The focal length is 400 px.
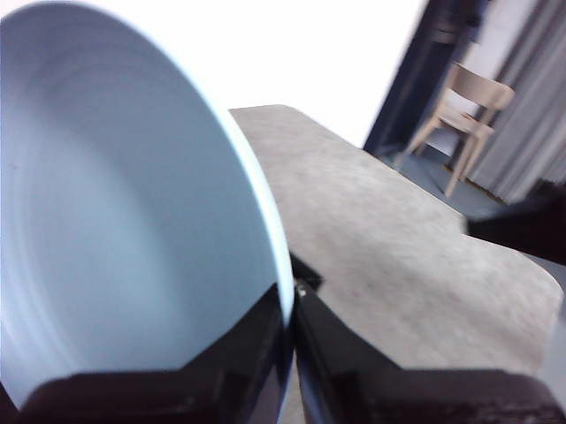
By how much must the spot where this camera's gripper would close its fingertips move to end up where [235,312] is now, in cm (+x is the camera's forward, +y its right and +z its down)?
(3.5, -2.2, 1.0)

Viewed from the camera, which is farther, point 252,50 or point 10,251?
point 252,50

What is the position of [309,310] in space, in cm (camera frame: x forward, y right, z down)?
(10.6, 0.5, 2.6)

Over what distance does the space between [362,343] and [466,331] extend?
575 mm

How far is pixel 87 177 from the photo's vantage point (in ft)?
0.598

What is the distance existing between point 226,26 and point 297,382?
697 millimetres

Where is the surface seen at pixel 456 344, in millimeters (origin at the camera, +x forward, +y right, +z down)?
(564, 233, 184)

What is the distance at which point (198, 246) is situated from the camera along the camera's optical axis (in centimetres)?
16.6

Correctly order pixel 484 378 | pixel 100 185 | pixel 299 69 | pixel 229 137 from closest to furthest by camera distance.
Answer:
pixel 484 378 < pixel 229 137 < pixel 100 185 < pixel 299 69

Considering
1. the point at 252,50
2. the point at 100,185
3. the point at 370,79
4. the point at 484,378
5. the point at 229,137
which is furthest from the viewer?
the point at 370,79

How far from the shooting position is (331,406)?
2.90 inches

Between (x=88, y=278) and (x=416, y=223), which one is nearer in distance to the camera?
(x=88, y=278)

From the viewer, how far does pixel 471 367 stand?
21.20 inches

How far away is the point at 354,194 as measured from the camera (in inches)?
31.85

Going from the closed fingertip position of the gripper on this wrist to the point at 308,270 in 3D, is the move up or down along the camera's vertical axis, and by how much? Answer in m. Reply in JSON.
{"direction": "down", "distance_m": 0.038}

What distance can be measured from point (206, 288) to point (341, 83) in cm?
122.5

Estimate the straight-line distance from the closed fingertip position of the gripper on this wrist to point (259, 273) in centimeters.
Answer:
2.7

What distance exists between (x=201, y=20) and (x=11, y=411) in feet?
2.322

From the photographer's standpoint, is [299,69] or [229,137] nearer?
[229,137]

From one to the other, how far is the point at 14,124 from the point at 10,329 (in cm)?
10.0

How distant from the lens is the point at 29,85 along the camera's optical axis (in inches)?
6.65

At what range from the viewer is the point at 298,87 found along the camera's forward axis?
44.17 inches

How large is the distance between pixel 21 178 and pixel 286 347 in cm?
15.6

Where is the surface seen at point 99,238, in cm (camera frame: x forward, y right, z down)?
(18.7, -8.8, 1.2)

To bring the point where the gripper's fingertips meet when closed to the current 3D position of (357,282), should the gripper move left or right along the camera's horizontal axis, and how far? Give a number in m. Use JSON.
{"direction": "right", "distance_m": 0.100}

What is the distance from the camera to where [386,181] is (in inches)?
35.85

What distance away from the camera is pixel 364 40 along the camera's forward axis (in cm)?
125.7
